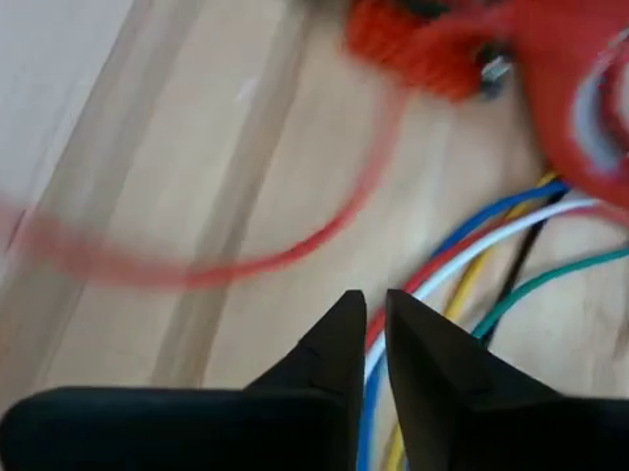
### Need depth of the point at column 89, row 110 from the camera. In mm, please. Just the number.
124

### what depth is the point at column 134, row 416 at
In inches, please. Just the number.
1.4

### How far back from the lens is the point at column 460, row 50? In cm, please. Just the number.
17.3

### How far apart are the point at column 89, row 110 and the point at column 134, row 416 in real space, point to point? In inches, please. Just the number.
4.5

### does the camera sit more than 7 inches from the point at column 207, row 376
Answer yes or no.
No

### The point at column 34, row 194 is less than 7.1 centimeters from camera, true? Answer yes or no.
No

